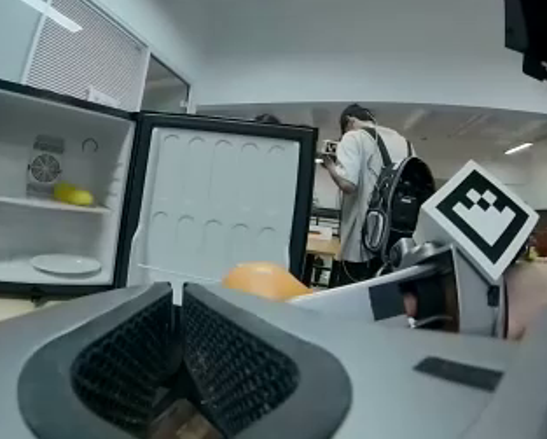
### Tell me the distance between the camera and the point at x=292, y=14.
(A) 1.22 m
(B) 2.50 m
B

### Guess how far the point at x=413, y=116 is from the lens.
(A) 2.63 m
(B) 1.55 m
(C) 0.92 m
A

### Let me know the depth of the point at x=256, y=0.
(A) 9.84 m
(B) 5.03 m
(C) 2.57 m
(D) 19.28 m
C

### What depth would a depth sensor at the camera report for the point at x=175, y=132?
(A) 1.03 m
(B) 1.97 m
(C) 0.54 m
C

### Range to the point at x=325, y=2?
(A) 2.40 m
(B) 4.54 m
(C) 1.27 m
A

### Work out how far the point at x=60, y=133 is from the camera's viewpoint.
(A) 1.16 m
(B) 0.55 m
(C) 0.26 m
B

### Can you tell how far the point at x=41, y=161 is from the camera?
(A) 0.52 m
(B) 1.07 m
A

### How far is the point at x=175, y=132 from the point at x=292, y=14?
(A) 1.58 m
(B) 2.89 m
B

